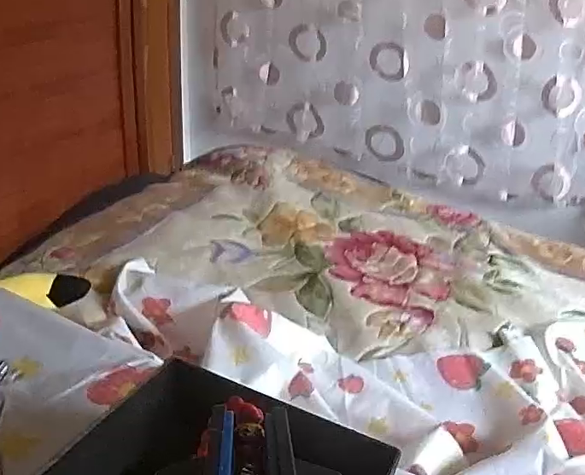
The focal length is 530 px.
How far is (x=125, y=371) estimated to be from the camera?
0.329 metres

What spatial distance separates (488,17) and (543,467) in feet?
5.179

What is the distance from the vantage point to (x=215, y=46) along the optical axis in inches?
83.62

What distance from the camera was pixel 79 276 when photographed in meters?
0.823

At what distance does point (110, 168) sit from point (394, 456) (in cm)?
116.5

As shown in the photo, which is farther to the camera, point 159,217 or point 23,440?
point 159,217

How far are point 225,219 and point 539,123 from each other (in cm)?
126.0

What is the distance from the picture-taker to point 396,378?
72.3 centimetres

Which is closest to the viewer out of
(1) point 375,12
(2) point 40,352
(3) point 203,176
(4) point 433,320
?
(2) point 40,352

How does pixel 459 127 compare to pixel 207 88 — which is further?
pixel 207 88

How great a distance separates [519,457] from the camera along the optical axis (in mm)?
527

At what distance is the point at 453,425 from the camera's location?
635 mm

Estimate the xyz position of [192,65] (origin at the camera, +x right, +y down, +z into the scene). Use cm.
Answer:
(-42.5, -76.5, 220.4)

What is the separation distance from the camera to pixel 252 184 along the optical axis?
1.223 meters

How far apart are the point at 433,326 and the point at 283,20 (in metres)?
1.517

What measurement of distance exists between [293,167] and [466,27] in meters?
0.919

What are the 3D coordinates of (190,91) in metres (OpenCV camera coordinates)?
(-0.442, -0.659, 2.265)

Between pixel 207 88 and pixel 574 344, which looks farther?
pixel 207 88

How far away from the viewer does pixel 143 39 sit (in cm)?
120.6

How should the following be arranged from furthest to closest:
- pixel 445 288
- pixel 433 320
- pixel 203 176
pixel 203 176 → pixel 445 288 → pixel 433 320

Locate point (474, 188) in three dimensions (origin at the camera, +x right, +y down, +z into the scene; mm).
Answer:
(690, -194, 1916)

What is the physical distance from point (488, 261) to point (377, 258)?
0.244 meters

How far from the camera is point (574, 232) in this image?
5.908 feet
